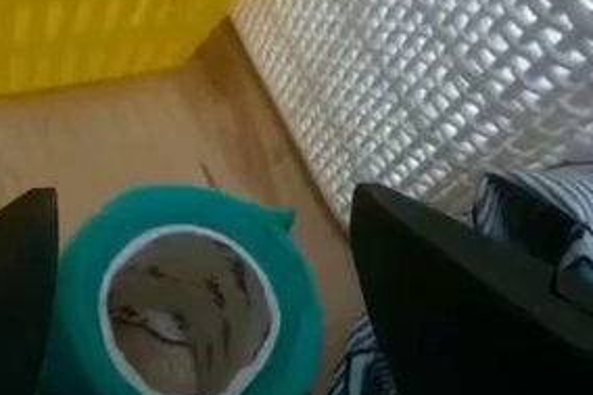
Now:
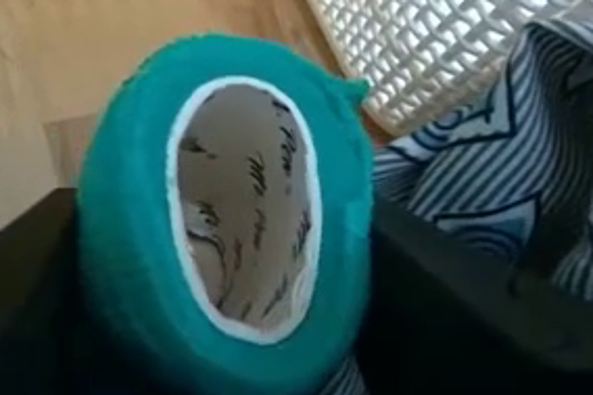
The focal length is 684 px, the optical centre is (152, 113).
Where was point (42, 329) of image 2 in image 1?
on the gripper
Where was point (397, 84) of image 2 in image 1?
hidden
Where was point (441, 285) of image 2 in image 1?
on the gripper
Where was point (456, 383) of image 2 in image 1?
on the gripper
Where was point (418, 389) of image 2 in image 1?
on the gripper
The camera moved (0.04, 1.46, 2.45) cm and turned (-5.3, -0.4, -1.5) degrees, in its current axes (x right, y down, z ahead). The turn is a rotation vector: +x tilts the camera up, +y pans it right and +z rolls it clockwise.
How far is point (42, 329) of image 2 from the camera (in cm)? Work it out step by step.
Same point in image 1: it moves with the camera, so can't triangulate
Depth ≈ 7.7 cm
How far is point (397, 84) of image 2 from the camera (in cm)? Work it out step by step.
Same point in image 1: hidden, so can't triangulate
Depth ≈ 14.3 cm
